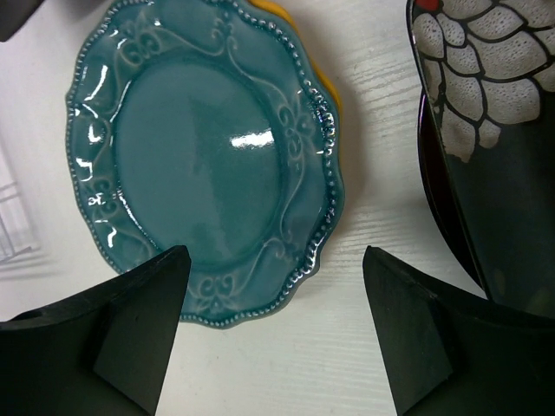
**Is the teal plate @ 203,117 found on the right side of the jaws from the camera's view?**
no

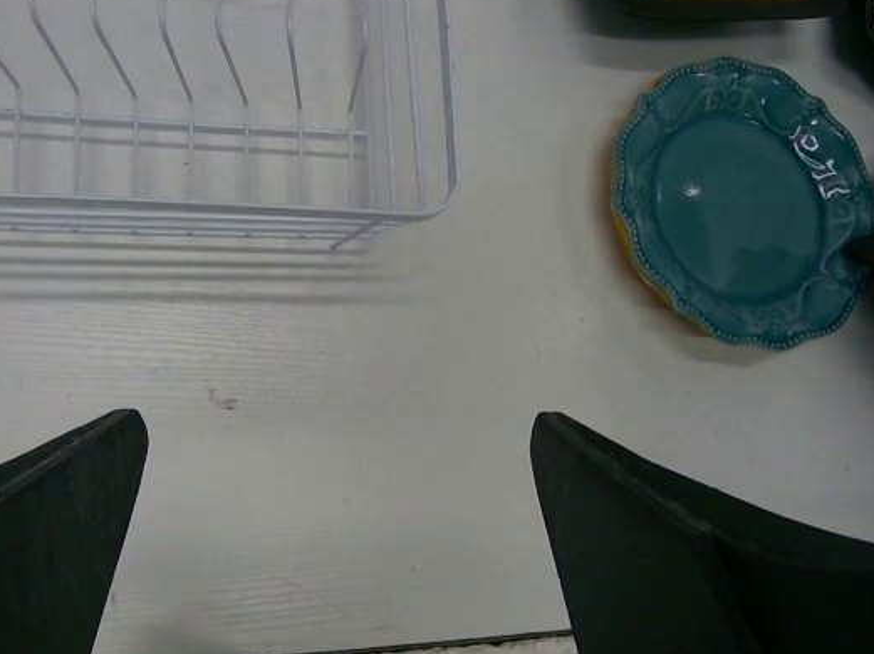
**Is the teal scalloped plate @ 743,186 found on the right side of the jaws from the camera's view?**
yes

